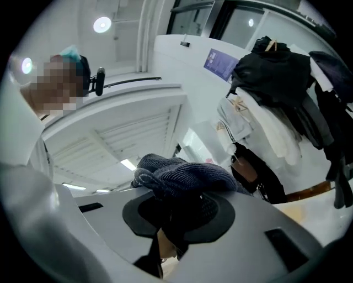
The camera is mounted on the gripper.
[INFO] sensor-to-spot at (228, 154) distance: 41.9 inches
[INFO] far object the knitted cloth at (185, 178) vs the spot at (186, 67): the spot at (186, 67)
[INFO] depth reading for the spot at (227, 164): 35.3 inches
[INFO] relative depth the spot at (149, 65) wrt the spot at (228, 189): 91.5 inches
